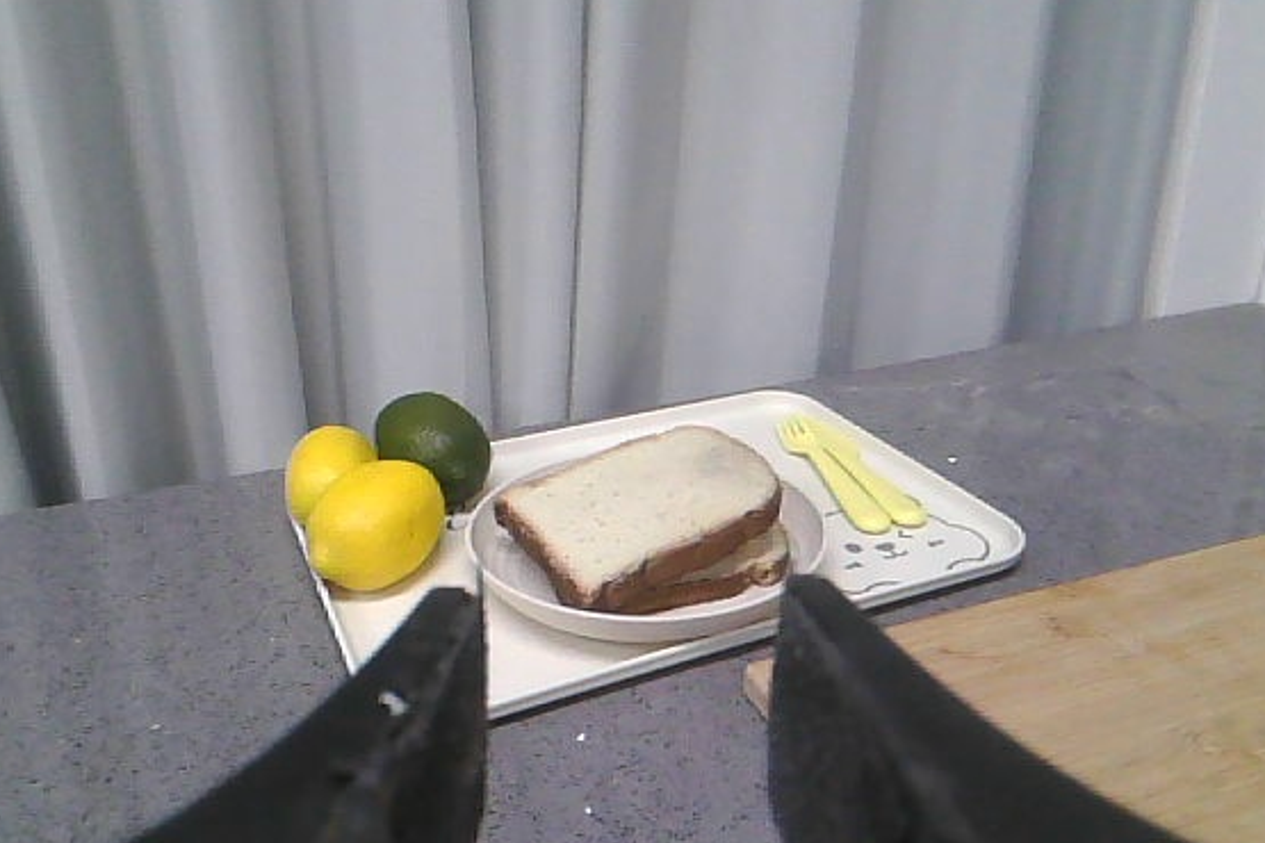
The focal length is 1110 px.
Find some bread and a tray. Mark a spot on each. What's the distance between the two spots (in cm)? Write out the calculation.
Bread: at (657, 509), depth ≈ 58.8 cm
Tray: at (541, 664), depth ≈ 54.8 cm
Offset in the image plane ≈ 9.2 cm
Depth offset = 58.8 − 54.8 = 4.0 cm
Straight-line distance = √(offset in the image plane² + depth offset²) = √(9.2² + 4.0²) = 10.0 cm
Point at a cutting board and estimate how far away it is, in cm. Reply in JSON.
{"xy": [1184, 680], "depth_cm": 51.2}
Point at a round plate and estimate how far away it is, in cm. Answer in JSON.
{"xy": [511, 573], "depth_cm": 61.5}
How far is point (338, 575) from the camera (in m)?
0.58
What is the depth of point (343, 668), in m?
0.55
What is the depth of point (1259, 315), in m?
1.01
